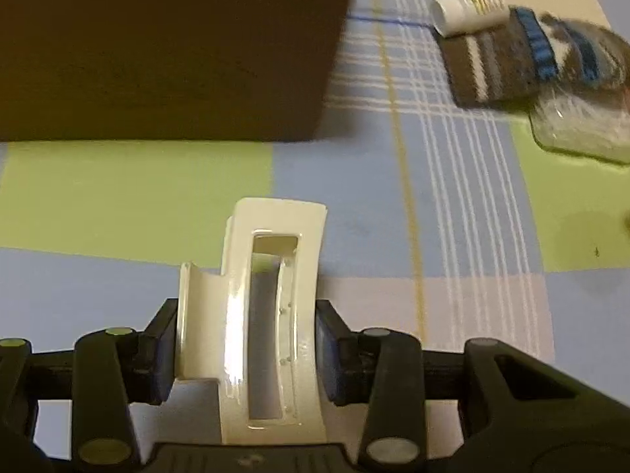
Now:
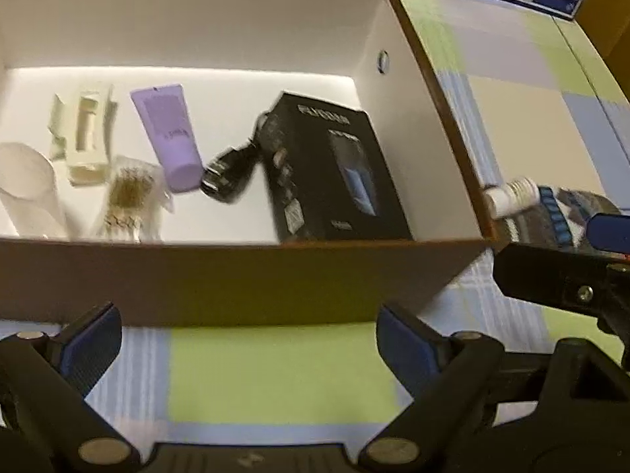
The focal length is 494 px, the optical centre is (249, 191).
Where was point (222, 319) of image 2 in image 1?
[51, 123]
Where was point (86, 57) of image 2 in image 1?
out of view
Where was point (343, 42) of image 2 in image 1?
out of view
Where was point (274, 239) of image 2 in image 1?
hidden
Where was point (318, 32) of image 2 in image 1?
out of view
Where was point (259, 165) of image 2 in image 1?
out of view
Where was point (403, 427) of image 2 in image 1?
on the gripper
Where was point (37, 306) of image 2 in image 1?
out of view
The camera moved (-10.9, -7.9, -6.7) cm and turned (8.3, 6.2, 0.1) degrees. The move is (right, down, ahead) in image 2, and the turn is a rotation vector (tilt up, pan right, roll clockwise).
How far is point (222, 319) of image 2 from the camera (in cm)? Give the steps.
In image 1: (51, 123)
Lens distortion: too large to triangulate
Depth by eye: about 29.2 cm
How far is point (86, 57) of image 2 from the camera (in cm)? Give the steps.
In image 1: out of view, so can't triangulate
Depth by eye: about 41.2 cm
